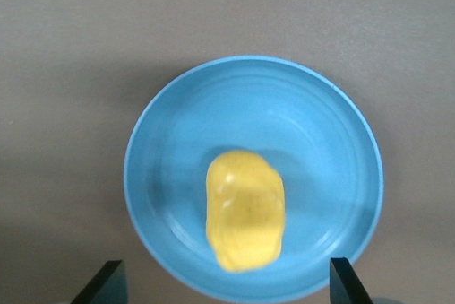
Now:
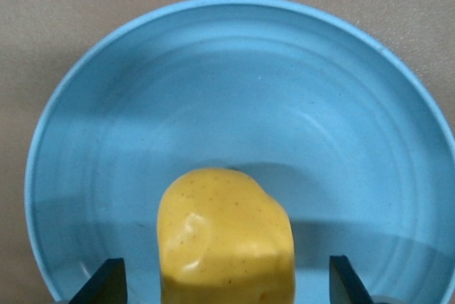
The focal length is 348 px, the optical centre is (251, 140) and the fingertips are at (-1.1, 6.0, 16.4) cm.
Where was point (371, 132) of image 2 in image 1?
[331, 132]
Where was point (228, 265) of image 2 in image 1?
[248, 201]
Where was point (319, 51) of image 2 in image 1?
[300, 84]
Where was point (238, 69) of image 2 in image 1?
[252, 93]
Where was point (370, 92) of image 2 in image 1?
[330, 109]
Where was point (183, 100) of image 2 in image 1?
[218, 110]
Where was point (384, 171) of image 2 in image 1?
[339, 156]
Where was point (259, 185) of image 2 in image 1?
[263, 161]
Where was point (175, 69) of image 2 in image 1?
[215, 92]
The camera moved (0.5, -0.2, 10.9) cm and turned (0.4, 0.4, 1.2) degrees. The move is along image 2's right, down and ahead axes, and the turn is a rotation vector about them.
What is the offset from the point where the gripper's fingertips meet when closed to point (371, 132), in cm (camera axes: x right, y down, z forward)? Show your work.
Match in image 1: (331, 132)
Lens distortion: small
Corrected for the turn = (331, 132) rotated by (-0.4, -0.4, -1.2) degrees = (328, 133)
Parallax in x = 328 - 371 = -43 px
Pixels from centre = 328 - 251 = 77 px
Depth = (focal length * move right - pixels from centre * move ahead) / parallax = (348 * 0.5 - 77 * 10.9) / (-43) = (174 - 839.3) / (-43) = -665.3 / (-43) = 15.5 cm
Right of the camera = (x - centre x) * depth / focal length = (371 - 251) * 15.5 / 348 = 5.3 cm
Down from the camera = (y - centre y) * depth / focal length = (132 - 140) * 15.5 / 348 = -0.4 cm
Offset = (right, down, depth) - fingertips = (5.3, -0.4, 15.5) - (-1.1, 6.0, 16.4) = (6.4, -6.4, -0.9) cm
Would the fingertips close on that exact spot? no
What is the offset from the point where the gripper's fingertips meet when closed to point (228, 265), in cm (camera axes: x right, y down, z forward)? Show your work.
Match in image 1: (248, 201)
Lens distortion: small
Corrected for the turn = (248, 201) rotated by (-0.4, -0.4, -1.2) degrees = (247, 204)
Parallax in y = 204 - 265 = -61 px
Pixels from centre = 204 - 140 = 64 px
Depth = (focal length * move down - pixels from centre * move ahead) / parallax = (348 * (-0.2) - 64 * 10.9) / (-61) = (-69.6 - 697.6) / (-61) = -767.2 / (-61) = 12.6 cm
Right of the camera = (x - centre x) * depth / focal length = (228 - 251) * 12.6 / 348 = -0.8 cm
Down from the camera = (y - centre y) * depth / focal length = (265 - 140) * 12.6 / 348 = 4.5 cm
Offset = (right, down, depth) - fingertips = (-0.8, 4.5, 12.6) - (-1.1, 6.0, 16.4) = (0.3, -1.5, -3.8) cm
Would the fingertips close on that exact spot? no
